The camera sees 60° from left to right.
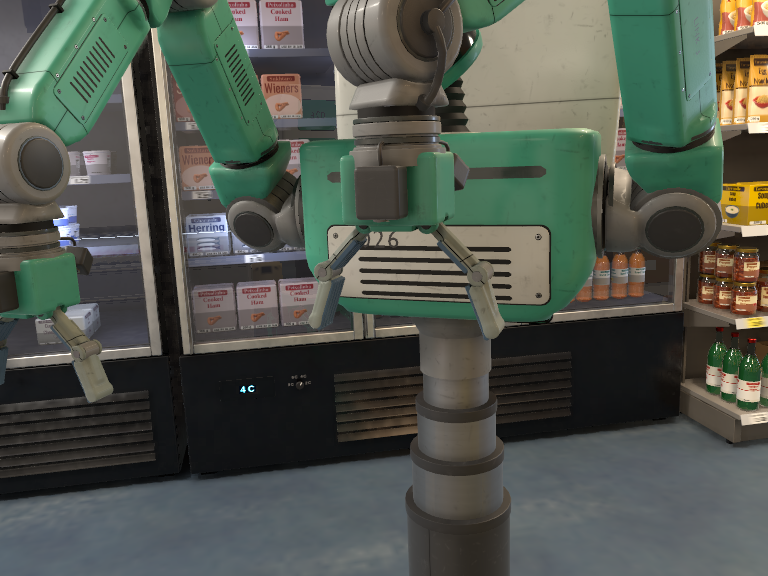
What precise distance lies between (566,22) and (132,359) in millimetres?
1949

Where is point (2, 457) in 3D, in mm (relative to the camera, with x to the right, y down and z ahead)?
(-1344, 597, 2359)

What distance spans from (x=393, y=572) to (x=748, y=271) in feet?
5.644

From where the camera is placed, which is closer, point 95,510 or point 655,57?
point 655,57

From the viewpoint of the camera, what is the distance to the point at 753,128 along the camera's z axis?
2.388 m

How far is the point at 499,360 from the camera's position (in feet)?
8.592

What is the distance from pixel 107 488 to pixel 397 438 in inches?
42.83

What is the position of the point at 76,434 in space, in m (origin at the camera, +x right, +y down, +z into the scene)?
(-1.095, 0.521, 2.384)

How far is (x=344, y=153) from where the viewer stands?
883 millimetres

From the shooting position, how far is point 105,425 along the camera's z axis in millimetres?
2407

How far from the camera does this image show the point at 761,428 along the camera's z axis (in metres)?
2.613

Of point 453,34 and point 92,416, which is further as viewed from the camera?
point 92,416

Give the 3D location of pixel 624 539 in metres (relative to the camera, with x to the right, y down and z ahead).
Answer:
(0.721, 0.754, 2.008)

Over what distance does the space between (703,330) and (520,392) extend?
3.051 feet

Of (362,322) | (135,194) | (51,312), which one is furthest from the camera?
(362,322)

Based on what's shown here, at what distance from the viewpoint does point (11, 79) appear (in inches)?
24.13

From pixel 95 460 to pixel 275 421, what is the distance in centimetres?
65.5

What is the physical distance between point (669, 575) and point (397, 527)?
2.604 ft

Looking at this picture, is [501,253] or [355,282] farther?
[355,282]

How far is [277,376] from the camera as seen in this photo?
246.8 cm

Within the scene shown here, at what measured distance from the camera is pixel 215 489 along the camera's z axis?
241.8 cm

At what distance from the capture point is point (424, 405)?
0.982 m

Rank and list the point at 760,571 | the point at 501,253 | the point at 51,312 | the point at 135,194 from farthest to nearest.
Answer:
the point at 135,194 → the point at 760,571 → the point at 501,253 → the point at 51,312
